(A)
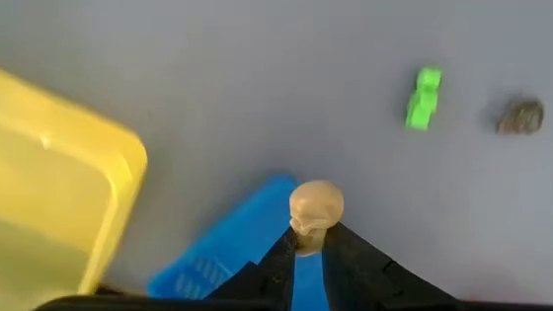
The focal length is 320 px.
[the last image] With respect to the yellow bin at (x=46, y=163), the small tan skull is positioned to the right in the frame.
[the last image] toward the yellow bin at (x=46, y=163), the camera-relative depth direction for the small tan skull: farther
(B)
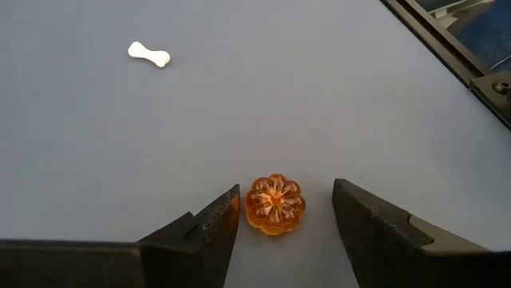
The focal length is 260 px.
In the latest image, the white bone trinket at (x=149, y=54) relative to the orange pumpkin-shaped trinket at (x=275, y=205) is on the left.
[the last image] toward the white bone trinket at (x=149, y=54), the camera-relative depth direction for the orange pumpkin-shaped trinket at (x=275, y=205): farther
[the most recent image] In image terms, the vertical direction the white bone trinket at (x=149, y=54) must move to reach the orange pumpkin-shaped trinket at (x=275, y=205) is down.
